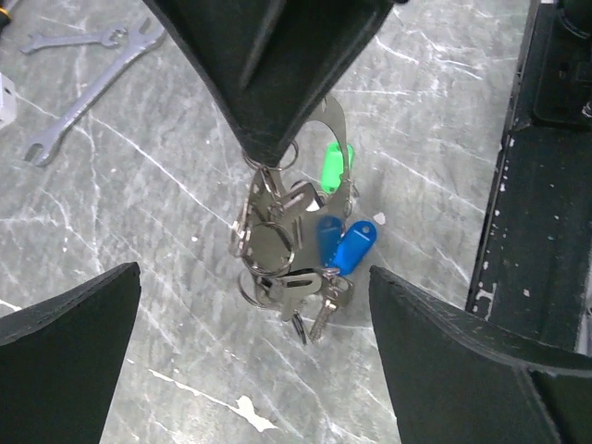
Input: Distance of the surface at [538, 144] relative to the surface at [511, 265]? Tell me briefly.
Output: roughly 9.7 centimetres
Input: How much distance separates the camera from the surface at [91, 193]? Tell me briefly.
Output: Roughly 40.0 centimetres.
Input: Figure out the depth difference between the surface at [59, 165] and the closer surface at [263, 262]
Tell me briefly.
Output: Looks like 25.7 centimetres.
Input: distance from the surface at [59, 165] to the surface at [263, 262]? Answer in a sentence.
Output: That's roughly 36.7 centimetres.
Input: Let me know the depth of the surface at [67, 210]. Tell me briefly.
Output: Around 40.0 centimetres.
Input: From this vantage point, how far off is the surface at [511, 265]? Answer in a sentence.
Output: The depth is 28.4 centimetres.
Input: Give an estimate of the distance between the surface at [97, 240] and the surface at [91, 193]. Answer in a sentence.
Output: They're about 5.5 centimetres apart.
